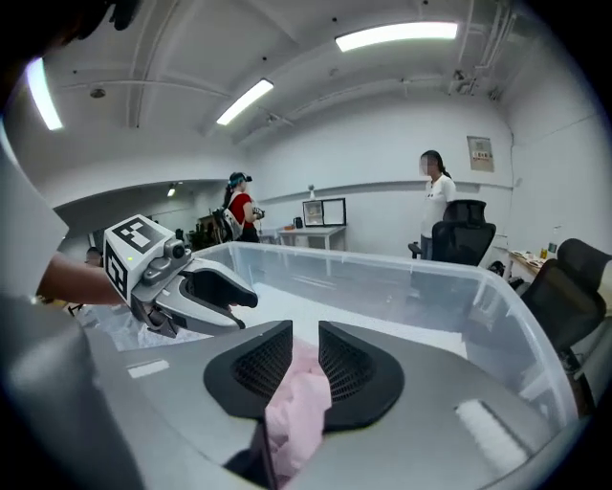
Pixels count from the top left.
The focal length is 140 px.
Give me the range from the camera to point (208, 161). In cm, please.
263.4
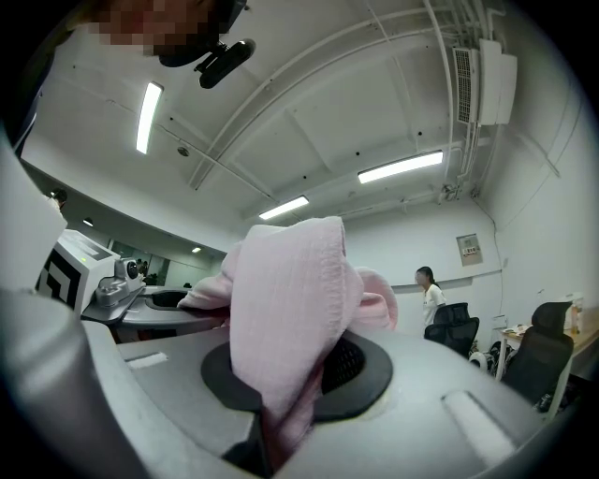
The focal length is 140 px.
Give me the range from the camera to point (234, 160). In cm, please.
226.1
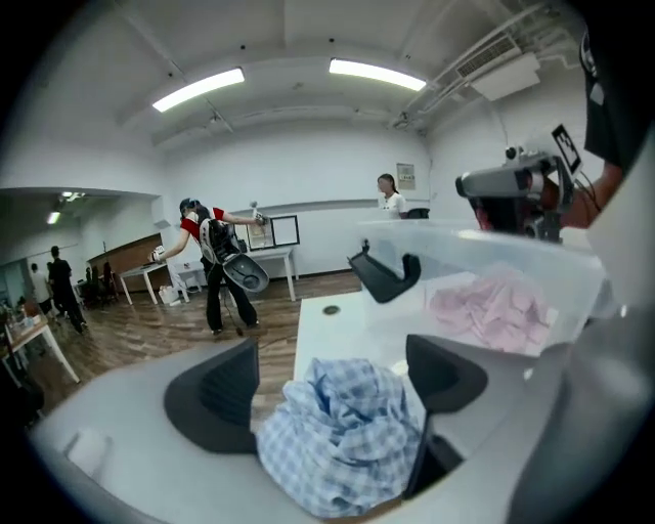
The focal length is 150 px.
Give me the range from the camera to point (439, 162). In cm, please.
241.4
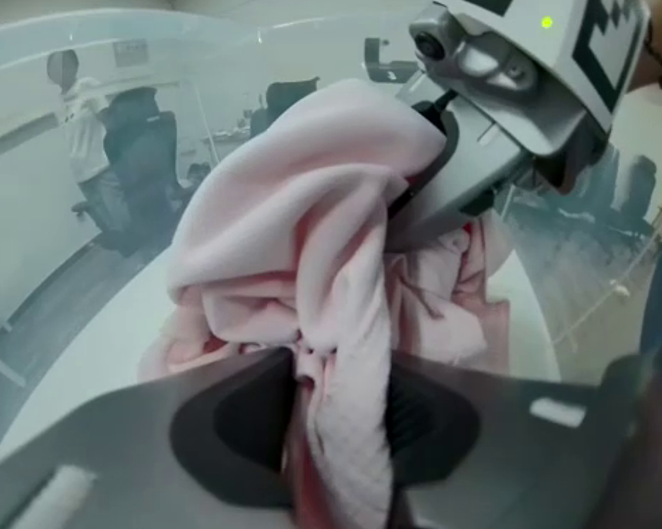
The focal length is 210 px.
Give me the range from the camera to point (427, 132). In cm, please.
9.3
